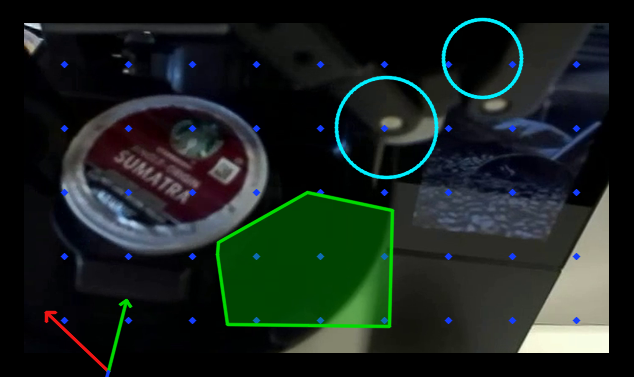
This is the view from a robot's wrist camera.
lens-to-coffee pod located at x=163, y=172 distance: 6 in.
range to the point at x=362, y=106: 5 in.
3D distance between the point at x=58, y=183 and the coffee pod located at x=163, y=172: 1 in.
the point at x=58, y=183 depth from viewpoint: 6 in.
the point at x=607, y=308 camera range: 18 in.
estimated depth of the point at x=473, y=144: 9 in.
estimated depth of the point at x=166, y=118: 6 in.
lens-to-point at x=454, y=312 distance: 11 in.
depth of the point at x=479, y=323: 12 in.
